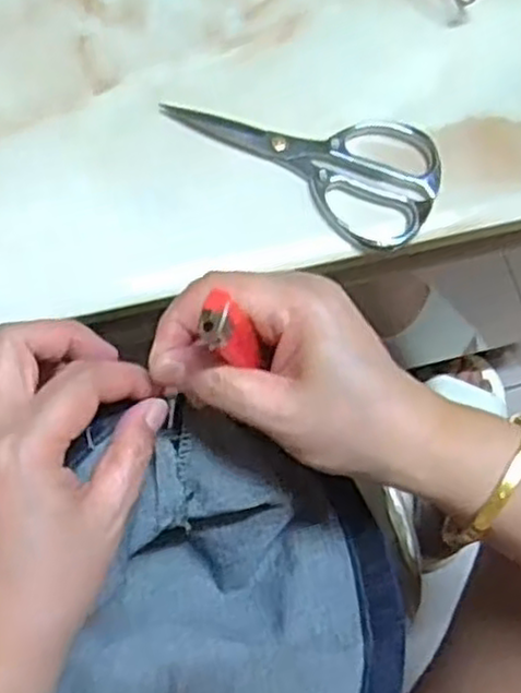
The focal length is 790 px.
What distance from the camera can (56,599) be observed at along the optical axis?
0.297m

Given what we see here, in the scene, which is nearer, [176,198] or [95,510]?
[95,510]

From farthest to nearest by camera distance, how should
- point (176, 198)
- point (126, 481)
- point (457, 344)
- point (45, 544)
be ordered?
point (457, 344), point (176, 198), point (126, 481), point (45, 544)

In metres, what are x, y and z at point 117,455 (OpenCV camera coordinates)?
(-0.059, 0.046, 0.324)

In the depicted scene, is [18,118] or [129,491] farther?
[18,118]

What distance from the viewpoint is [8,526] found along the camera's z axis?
28.6 centimetres

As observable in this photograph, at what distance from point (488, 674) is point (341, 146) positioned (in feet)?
1.097

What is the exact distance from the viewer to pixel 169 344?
32.9 centimetres

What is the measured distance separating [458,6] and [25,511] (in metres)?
0.474

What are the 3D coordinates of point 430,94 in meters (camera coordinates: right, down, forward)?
(0.119, -0.175, 0.560)

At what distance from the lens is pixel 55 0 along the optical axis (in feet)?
1.810

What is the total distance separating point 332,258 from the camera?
1.669 feet

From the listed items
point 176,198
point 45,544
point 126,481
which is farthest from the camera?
point 176,198

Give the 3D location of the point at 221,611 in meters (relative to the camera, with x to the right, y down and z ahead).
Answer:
(-0.021, 0.141, 0.407)

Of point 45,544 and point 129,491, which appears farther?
point 129,491

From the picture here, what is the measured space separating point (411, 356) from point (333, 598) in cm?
55.3

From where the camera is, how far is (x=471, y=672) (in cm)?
44.3

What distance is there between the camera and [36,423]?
0.296 m

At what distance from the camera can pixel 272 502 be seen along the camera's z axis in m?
0.384

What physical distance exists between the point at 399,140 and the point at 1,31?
27.4cm

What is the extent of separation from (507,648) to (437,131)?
32.6cm

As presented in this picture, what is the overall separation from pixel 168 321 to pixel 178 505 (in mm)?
101

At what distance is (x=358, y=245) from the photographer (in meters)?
0.506
